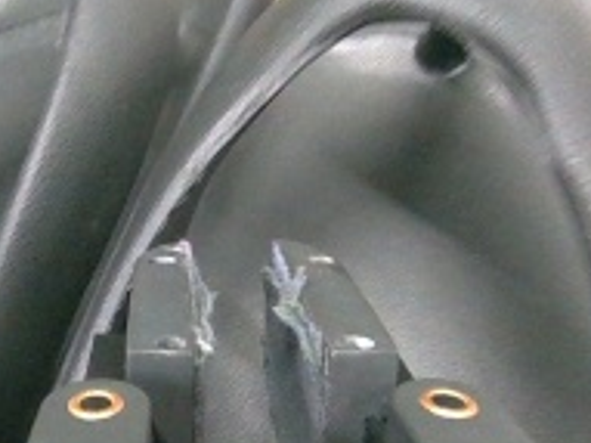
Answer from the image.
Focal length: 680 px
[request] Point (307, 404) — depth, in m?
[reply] Somewhere near 0.083 meters.
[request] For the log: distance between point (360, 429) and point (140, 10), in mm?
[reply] I'd say 92 millimeters.
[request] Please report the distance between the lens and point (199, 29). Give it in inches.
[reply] It's about 6.6 inches away.
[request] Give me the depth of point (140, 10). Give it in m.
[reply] Close to 0.132 meters.
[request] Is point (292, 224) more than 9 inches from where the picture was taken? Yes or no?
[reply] no
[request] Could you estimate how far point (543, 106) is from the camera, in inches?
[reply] Its depth is about 3.5 inches.
